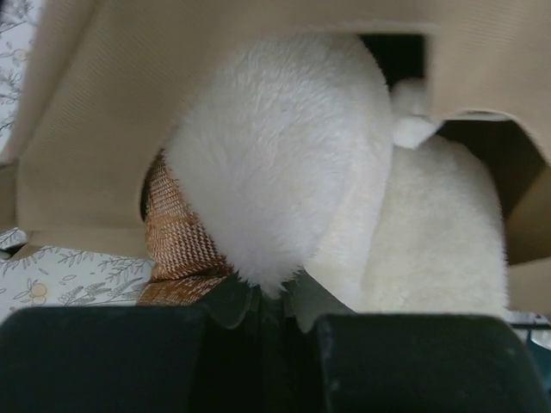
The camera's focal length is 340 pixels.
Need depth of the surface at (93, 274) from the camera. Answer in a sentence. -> The estimated depth of the surface at (93, 274) from the camera is 26.4 centimeters.
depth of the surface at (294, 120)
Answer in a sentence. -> Measured from the camera, the surface at (294, 120) is 12.5 centimeters away.
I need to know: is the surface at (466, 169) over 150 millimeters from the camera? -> yes
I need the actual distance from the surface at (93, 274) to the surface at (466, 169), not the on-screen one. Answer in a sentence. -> The distance of the surface at (93, 274) from the surface at (466, 169) is about 28.0 centimeters.
